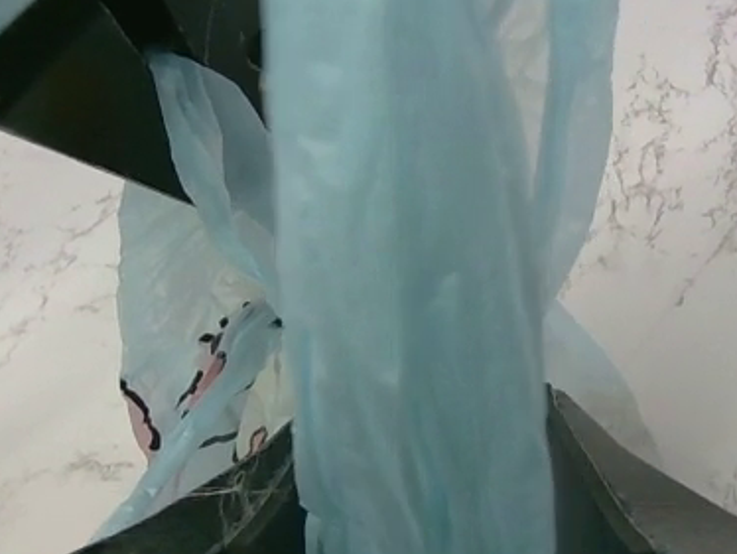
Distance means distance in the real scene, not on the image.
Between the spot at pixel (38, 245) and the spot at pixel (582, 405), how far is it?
Around 388 mm

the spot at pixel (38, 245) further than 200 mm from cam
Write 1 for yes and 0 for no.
1

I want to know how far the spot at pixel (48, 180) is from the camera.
Around 600 mm

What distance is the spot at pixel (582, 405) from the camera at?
Around 410 mm

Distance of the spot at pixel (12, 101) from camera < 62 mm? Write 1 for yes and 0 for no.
0

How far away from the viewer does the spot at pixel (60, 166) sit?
Around 606 mm

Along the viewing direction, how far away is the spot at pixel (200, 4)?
Around 121 mm

